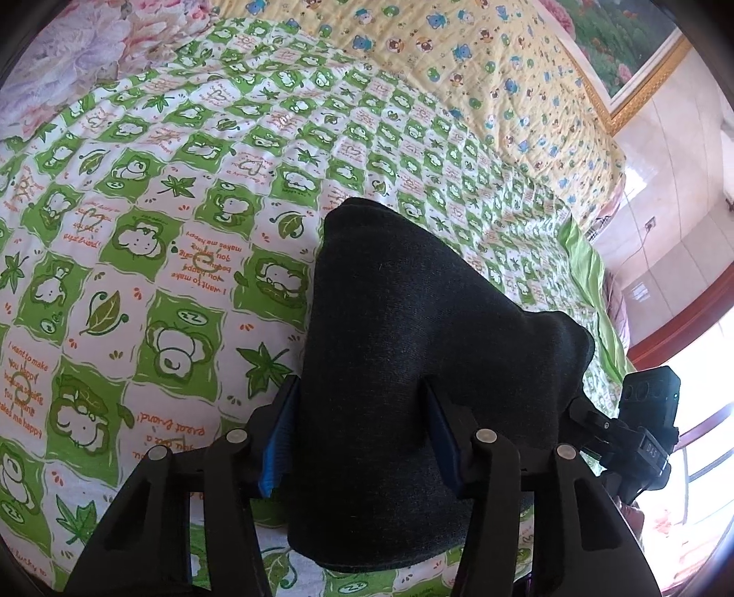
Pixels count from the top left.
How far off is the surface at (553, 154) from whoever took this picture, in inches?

20.3 inches

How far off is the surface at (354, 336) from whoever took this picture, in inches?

4.3 inches

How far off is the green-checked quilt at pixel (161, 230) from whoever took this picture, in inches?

4.8 inches

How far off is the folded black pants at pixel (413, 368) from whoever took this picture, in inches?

4.3 inches

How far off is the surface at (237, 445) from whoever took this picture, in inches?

2.7 inches

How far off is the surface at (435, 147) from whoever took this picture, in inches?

15.1 inches

